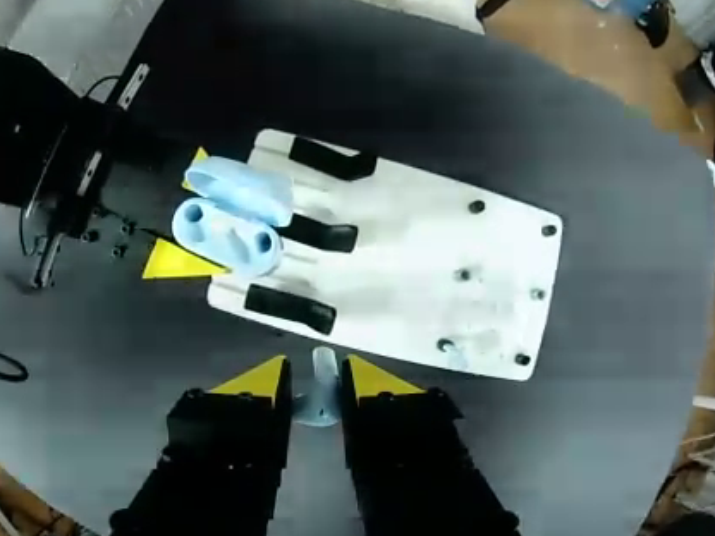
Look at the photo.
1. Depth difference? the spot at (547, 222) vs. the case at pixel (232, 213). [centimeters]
16.9
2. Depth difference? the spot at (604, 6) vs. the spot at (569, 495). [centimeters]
82.7
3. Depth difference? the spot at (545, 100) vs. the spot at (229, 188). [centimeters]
19.2
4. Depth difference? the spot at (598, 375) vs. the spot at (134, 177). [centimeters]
17.2
